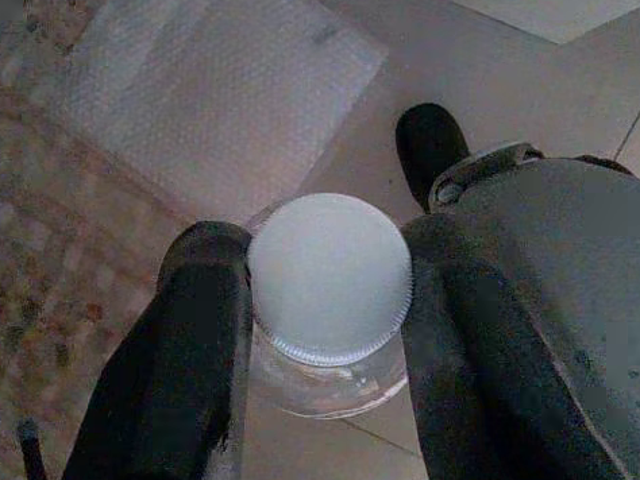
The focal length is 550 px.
camera-to-point at (500,24) distance	0.574 meters
camera depth of the point at (606,103)	0.585 meters
the point at (84,271) farther than the tiled floor at (615,77) by	0.090 meters
depth of the point at (26,314)	0.694 meters
the point at (359,76) depth value	0.585 meters
the point at (96,11) observed depth	0.600 meters
Euclidean the point at (84,271)–the tiled floor at (615,77)	0.641 meters
